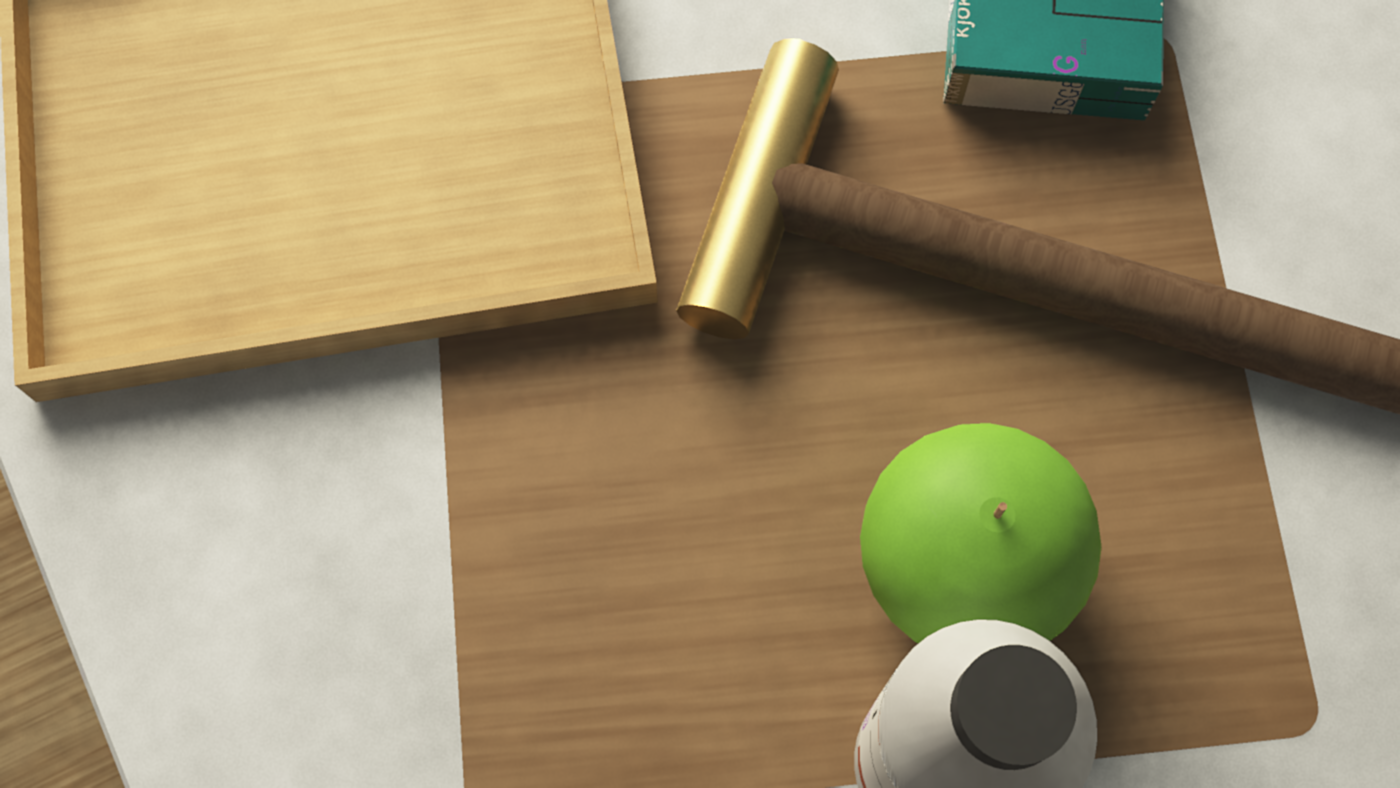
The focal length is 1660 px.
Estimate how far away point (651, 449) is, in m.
0.58
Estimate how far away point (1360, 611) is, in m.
0.56
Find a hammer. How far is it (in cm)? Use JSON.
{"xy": [986, 255], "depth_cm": 58.1}
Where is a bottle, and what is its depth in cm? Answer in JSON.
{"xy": [979, 715], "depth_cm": 41.5}
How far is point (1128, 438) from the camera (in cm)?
58.4
